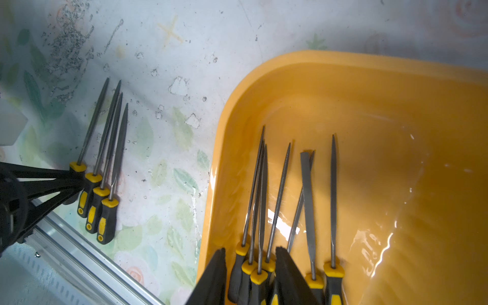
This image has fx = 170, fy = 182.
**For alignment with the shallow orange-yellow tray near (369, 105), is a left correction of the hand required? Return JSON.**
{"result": false}

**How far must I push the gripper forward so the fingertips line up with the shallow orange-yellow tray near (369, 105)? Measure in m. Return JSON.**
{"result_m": 0.078}

